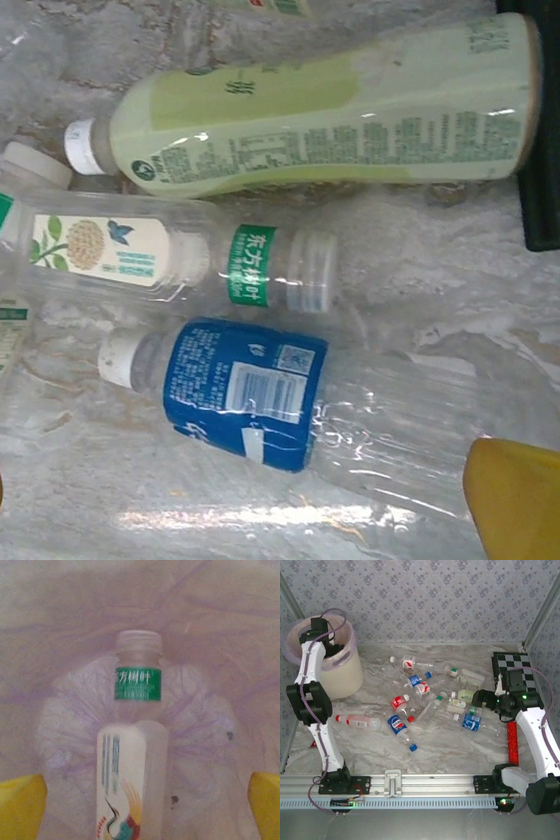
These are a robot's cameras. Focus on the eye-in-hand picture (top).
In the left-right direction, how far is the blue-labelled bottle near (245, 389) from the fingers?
right by 0.7 cm
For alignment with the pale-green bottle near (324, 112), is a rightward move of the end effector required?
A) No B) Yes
B
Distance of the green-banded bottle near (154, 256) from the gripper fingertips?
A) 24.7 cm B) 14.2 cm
B
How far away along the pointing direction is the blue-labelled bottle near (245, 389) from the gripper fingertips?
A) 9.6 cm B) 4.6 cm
A
